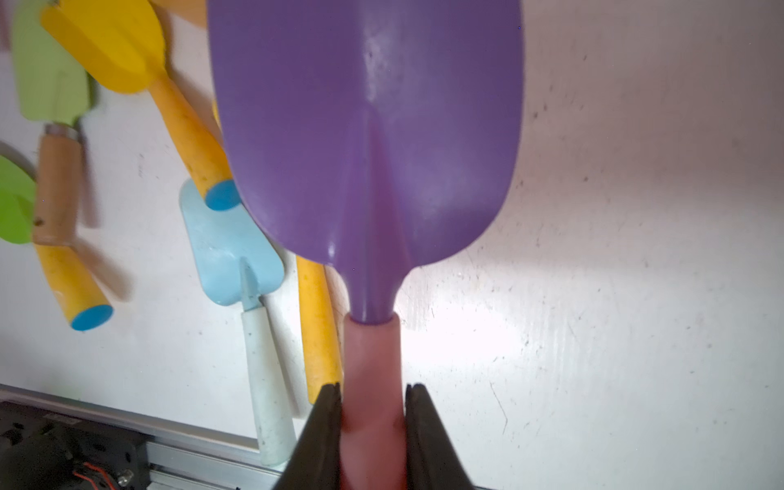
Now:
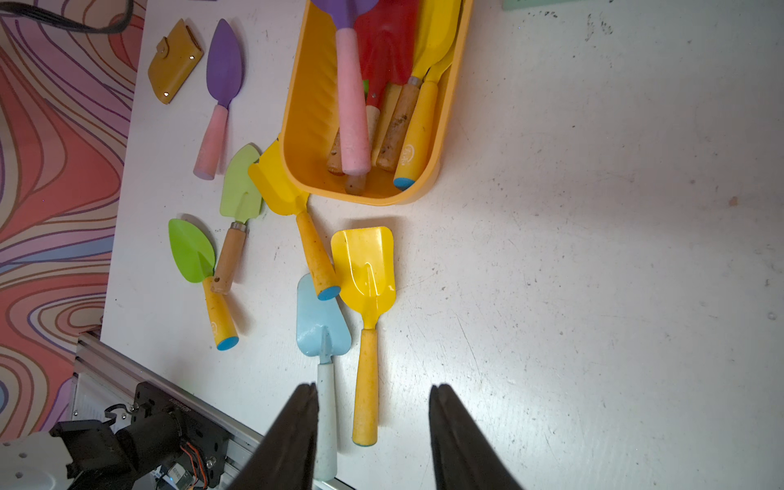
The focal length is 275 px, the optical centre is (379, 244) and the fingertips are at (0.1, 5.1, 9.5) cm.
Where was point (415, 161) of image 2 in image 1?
out of view
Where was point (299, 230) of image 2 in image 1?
[159, 108]
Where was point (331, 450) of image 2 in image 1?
[282, 422]
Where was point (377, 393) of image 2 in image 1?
[334, 330]
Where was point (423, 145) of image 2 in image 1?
out of view
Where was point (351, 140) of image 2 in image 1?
out of view
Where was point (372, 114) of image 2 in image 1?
out of view
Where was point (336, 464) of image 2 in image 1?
[294, 436]
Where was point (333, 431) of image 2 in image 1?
[282, 396]
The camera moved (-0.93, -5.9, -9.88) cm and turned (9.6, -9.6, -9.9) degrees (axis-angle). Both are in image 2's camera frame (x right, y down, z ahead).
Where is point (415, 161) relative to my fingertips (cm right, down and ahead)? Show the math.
Match in image 1: out of view, so can't triangulate
Depth ≈ 26.1 cm
Right of the camera ≈ 3.4 cm
Down from the camera ≈ -7.4 cm
Offset = (right, down, depth) - fingertips = (3.4, -7.4, 26.1) - (0.1, 5.1, 9.5) = (3.3, -12.5, 16.6) cm
Between the fingers? no
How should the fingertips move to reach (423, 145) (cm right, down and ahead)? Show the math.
Match in image 1: out of view, so can't triangulate
Depth ≈ 26.5 cm
Right of the camera ≈ 4.2 cm
Down from the camera ≈ -9.0 cm
Offset = (right, down, depth) - fingertips = (4.2, -9.0, 26.5) - (0.1, 5.1, 9.5) = (4.1, -14.1, 17.0) cm
Between the fingers? no
